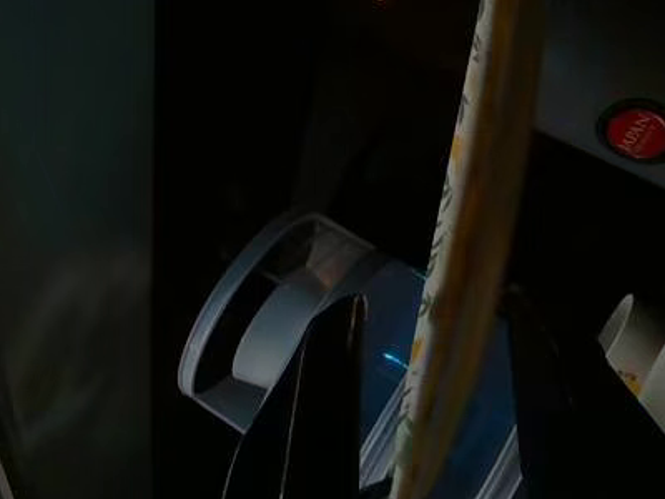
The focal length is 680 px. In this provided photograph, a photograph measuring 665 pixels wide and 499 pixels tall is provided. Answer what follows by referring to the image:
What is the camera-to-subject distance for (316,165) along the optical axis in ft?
2.591

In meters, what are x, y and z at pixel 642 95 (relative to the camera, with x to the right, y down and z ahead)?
(0.178, -0.089, 0.364)

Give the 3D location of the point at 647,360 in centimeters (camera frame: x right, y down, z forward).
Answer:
(25.5, 8.9, 52.4)

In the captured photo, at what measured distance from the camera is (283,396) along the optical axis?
0.261 feet

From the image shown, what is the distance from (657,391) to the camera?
48.8 cm

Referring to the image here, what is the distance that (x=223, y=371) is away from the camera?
662 mm

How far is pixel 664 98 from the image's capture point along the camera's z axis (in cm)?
36.1

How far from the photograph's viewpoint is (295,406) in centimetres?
7.8

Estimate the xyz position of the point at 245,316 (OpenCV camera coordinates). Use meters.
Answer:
(-0.082, 0.063, 0.654)

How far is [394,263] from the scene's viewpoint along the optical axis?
683 millimetres

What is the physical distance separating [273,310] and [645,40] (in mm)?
408

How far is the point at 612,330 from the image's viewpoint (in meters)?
0.584

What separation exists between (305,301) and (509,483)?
0.252 metres

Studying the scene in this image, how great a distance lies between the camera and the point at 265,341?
640 mm

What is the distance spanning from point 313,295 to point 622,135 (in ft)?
1.152
